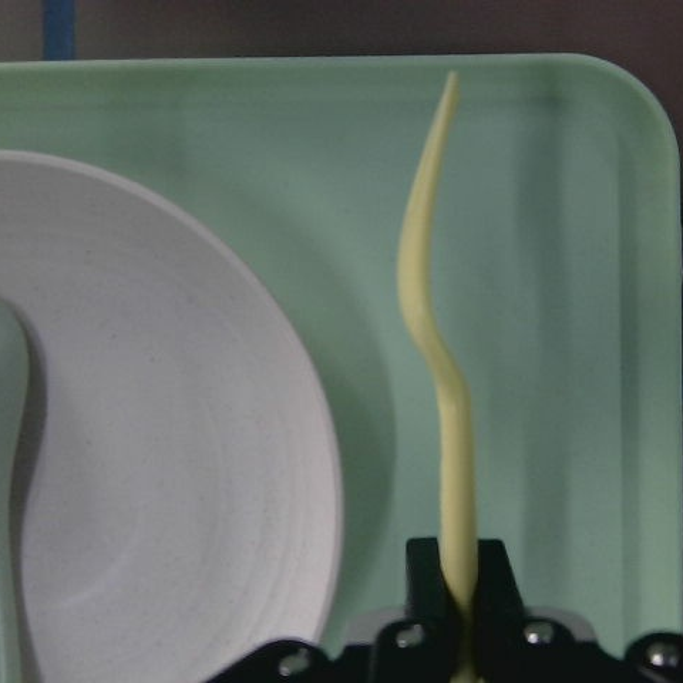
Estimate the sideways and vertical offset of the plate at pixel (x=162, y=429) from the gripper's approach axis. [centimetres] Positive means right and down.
-8.6, -2.8
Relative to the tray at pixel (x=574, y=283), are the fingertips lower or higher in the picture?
lower
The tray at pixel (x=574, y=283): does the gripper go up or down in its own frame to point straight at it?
up
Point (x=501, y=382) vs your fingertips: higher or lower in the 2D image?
higher
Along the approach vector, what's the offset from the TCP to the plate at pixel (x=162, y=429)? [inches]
1.6
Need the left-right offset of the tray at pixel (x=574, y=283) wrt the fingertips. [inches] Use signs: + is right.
1.6
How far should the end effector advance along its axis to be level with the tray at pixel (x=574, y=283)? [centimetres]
5.2
